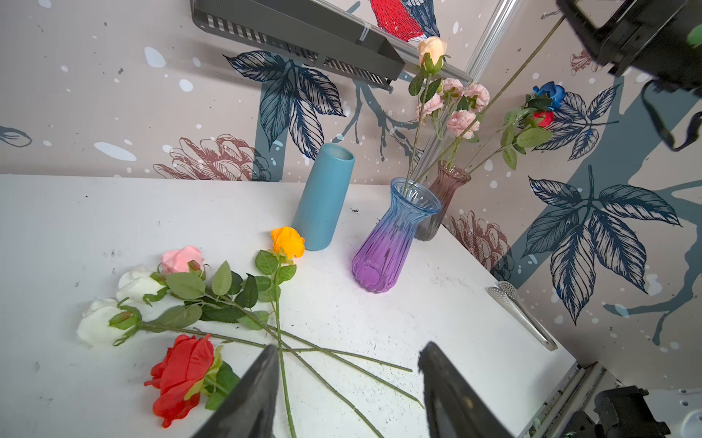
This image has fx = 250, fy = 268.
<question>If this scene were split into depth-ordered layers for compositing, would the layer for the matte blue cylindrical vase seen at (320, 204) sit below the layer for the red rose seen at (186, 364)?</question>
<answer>yes</answer>
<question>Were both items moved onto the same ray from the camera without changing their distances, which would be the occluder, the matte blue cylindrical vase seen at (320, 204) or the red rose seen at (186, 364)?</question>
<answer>the red rose</answer>
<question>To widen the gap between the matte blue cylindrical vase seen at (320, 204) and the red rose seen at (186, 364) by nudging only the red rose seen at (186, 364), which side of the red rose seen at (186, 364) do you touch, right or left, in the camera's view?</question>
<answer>right</answer>
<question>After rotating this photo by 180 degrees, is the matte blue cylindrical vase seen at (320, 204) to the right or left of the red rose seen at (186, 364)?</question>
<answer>left</answer>
